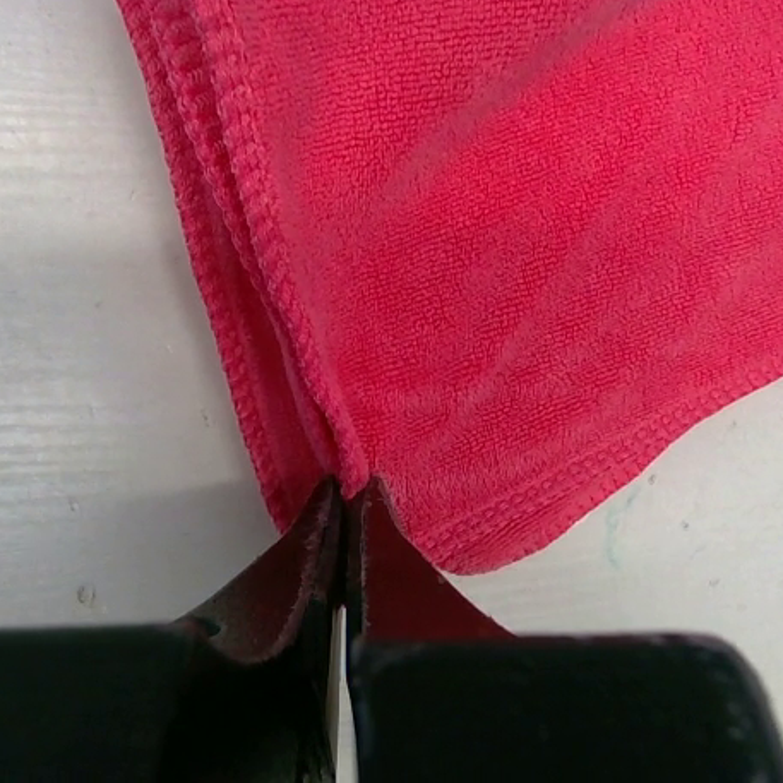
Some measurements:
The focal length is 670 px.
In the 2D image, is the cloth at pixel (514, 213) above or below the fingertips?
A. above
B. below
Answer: A. above
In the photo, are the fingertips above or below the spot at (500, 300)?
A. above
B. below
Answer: B. below
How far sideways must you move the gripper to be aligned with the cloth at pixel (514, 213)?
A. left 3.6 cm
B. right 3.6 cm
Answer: B. right 3.6 cm
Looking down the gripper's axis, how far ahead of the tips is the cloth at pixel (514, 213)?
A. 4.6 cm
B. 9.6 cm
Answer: A. 4.6 cm
